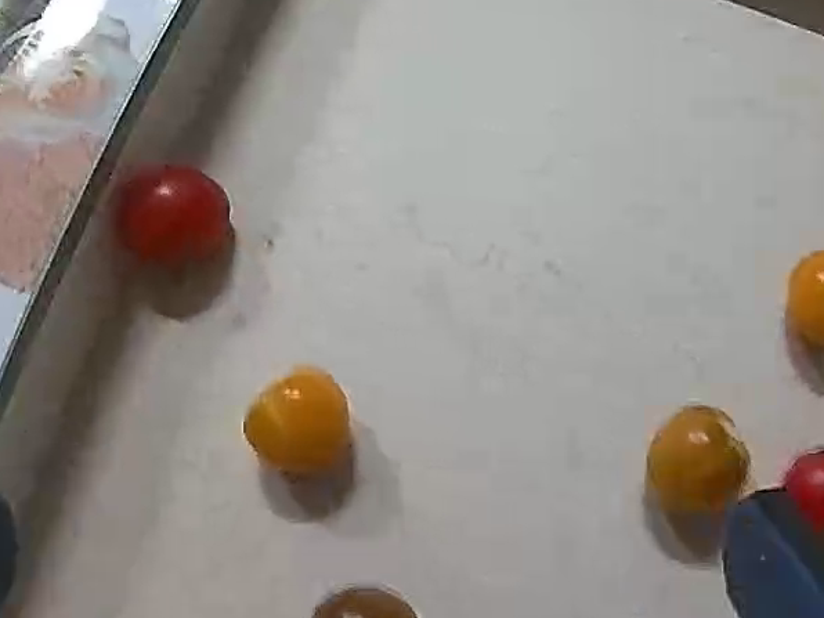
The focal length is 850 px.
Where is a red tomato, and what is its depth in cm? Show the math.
Position in the image: (176, 219)
Endpoints: (116, 214), (230, 214)
Size in pixels = 230 − 116 = 114 px
True size ≈ 2.6 cm
Depth = focal length × true size / size in pixels = 850 × 2.6 / 114 = 19.4 cm
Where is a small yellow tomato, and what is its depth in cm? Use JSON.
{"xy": [698, 462], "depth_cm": 16.0}
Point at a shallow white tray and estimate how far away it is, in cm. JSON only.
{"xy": [530, 101], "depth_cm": 21.4}
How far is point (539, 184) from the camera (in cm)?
20.6
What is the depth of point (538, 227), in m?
0.202
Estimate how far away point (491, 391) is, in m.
0.187
